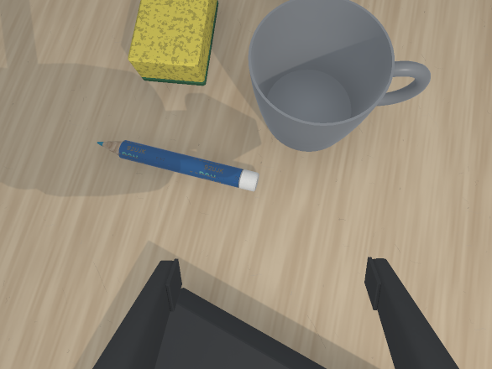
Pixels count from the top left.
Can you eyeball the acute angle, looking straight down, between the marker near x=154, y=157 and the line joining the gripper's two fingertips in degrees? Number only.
15
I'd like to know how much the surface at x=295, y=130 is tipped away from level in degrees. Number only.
87
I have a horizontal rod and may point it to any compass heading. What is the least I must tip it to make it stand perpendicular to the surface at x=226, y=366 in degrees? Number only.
90
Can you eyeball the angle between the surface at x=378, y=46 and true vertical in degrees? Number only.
2
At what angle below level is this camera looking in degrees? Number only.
79
